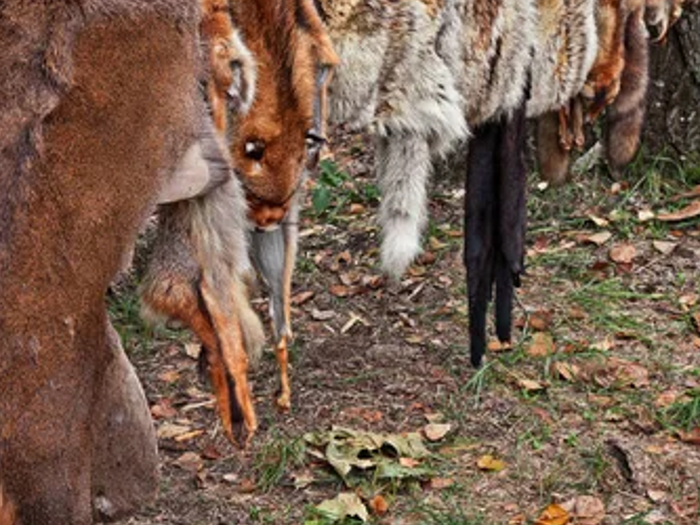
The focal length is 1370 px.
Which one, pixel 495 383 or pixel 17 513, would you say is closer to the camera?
pixel 17 513

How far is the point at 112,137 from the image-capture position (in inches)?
99.8

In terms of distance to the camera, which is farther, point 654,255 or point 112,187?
point 654,255

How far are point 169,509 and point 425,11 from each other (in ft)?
5.60

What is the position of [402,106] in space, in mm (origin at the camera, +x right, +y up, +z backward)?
(120, 359, -3141)

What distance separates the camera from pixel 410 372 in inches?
180

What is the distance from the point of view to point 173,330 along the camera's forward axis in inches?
195

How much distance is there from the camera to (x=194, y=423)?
4437mm

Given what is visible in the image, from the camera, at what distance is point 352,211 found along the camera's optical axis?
18.6 feet

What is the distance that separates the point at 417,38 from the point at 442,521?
4.56 feet

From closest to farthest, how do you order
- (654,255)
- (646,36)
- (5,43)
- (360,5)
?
(5,43)
(360,5)
(646,36)
(654,255)

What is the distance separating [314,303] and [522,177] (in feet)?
5.47

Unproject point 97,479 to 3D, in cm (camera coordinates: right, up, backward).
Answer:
(-51, -44, -274)

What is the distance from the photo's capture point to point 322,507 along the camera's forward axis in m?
3.85

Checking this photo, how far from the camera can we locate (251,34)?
2.78 metres

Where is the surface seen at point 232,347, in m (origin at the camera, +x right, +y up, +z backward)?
(-0.25, -0.18, -2.88)

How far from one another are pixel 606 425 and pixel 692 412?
0.84 feet

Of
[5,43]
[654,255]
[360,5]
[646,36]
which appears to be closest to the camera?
[5,43]

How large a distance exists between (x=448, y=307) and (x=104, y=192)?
8.25ft

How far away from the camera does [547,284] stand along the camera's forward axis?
5.01 meters

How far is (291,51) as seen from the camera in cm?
284

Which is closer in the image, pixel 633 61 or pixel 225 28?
pixel 225 28

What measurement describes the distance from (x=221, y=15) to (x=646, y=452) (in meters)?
2.06
